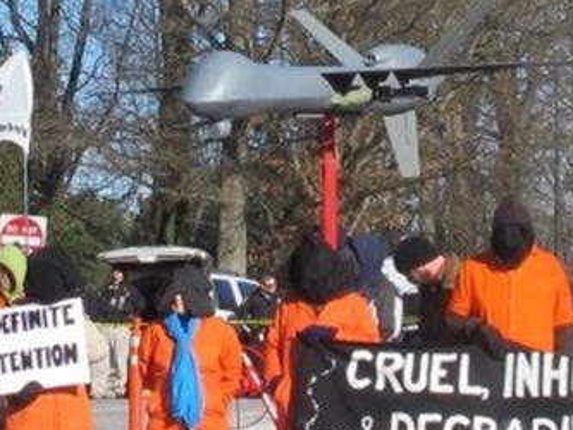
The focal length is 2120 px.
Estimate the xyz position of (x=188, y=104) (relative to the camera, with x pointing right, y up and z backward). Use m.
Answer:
(-0.83, 0.94, -17.88)

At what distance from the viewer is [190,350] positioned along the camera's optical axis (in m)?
11.4

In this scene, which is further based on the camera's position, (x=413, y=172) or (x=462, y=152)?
(x=462, y=152)

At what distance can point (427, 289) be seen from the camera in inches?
483

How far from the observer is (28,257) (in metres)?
11.9

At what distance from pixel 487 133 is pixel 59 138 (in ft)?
30.1

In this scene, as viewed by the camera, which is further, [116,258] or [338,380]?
[116,258]

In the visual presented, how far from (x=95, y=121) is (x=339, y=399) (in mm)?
34479

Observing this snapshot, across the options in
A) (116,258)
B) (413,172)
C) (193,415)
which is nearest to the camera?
(193,415)

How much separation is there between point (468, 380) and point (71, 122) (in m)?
34.9

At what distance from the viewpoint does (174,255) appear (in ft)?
124

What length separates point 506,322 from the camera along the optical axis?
11190 mm

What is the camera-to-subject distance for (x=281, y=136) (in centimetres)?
4258

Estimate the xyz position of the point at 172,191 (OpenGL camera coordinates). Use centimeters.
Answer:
(-233, 48, -4348)

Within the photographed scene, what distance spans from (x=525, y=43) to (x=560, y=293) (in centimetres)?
3074

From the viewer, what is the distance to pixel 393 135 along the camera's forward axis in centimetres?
1905

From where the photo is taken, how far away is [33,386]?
11305 millimetres

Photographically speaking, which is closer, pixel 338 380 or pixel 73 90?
pixel 338 380

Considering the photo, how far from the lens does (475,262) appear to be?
11.2 meters

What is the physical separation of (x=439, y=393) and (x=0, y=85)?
625 centimetres

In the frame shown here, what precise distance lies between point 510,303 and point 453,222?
3435 cm

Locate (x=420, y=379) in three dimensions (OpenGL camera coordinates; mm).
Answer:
(712, -870, -11248)

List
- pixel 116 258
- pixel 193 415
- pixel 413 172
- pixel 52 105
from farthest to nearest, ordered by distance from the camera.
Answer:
pixel 52 105 → pixel 116 258 → pixel 413 172 → pixel 193 415
